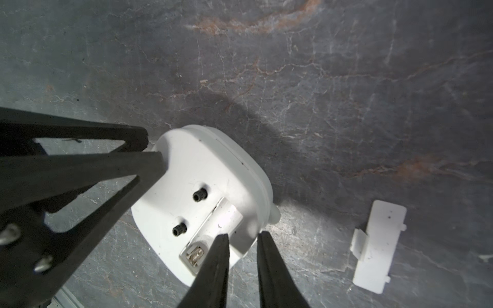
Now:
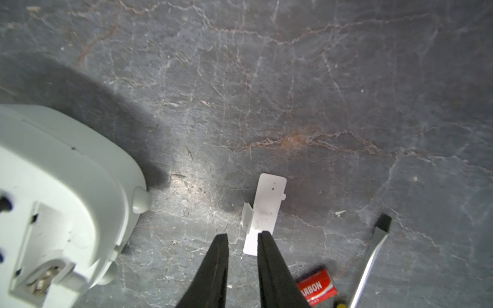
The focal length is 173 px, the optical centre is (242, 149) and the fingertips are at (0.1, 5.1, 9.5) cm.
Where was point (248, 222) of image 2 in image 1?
[362, 249]
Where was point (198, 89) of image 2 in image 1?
[313, 124]
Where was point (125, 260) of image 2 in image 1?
[236, 267]
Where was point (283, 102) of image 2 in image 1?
[399, 131]
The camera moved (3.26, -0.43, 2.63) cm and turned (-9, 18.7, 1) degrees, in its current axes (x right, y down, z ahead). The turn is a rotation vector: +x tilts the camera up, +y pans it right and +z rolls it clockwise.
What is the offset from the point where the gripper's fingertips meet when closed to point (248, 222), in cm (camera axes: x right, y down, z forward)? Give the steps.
In image 1: (362, 249)
Lens distortion: small
Corrected for the turn = (362, 249) rotated by (9, -18.7, -1) degrees = (288, 203)
Parallax in x = 288 - 248 = 40 px
Pixels from centre = 288 - 242 = 46 px
Depth = (focal length × move right - pixels from centre × move ahead) / parallax = (173 × 3.26 - 46 × 2.63) / 40 = (563.98 - 120.98) / 40 = 443 / 40 = 11.1 cm
Right of the camera ≈ 0.4 cm
Down from the camera ≈ 4.4 cm
Offset = (right, down, depth) - fingertips = (0.4, 4.4, 11.1) - (0.1, 5.1, 9.5) = (0.3, -0.7, 1.6) cm
Would the fingertips close on that exact spot? no
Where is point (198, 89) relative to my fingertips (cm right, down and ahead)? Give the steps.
In image 1: (313, 124)
Lens distortion: small
Corrected for the turn = (313, 124) rotated by (9, -18.7, -1) degrees = (253, 97)
Parallax in x = 253 - 198 = 55 px
Pixels from centre = 253 - 242 = 11 px
Depth = (focal length × move right - pixels from centre × move ahead) / parallax = (173 × 3.26 - 11 × 2.63) / 55 = (563.98 - 28.93) / 55 = 535.05 / 55 = 9.7 cm
Right of the camera ≈ -2.5 cm
Down from the camera ≈ -3.1 cm
Offset = (right, down, depth) - fingertips = (-2.5, -3.1, 9.7) - (0.1, 5.1, 9.5) = (-2.6, -8.2, 0.2) cm
Would the fingertips close on that exact spot? no
